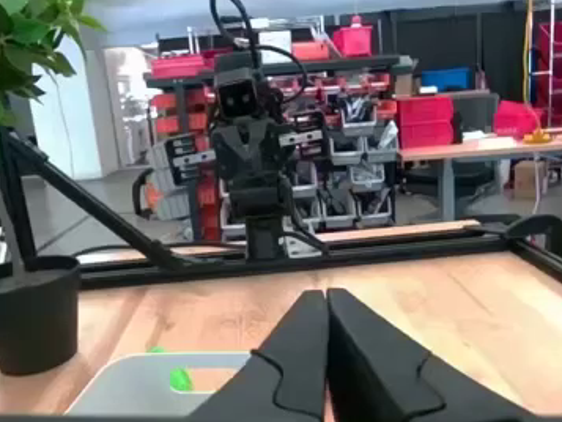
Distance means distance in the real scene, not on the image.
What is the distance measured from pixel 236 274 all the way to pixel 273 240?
6.6cm

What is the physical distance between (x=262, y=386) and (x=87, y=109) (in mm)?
4273

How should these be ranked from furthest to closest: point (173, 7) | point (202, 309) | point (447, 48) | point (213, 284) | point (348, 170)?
point (173, 7) > point (447, 48) > point (348, 170) > point (213, 284) > point (202, 309)

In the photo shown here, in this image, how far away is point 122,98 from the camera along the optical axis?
13.318 feet

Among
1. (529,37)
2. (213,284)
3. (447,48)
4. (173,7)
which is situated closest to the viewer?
(213,284)

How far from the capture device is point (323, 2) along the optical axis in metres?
3.92

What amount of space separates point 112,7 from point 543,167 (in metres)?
3.29

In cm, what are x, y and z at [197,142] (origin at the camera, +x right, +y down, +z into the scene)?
(-9.7, -7.9, 59.4)

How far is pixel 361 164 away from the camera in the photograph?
1.88 m

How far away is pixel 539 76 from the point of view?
3.19m

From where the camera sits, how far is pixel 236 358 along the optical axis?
1.171 ft

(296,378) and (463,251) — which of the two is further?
(463,251)

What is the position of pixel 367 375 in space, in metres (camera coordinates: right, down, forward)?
(0.012, 0.023, 0.071)

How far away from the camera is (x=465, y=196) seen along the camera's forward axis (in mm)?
2361

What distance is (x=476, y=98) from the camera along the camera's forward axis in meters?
2.33

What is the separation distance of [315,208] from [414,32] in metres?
2.15

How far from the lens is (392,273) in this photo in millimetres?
641

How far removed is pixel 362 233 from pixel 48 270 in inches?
17.20

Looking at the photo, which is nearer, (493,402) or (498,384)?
(493,402)

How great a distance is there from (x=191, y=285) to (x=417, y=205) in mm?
2159

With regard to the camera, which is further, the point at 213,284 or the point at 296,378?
the point at 213,284

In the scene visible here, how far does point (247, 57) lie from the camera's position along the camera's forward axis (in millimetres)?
564

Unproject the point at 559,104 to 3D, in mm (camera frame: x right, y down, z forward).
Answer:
(1654, -630, 3063)
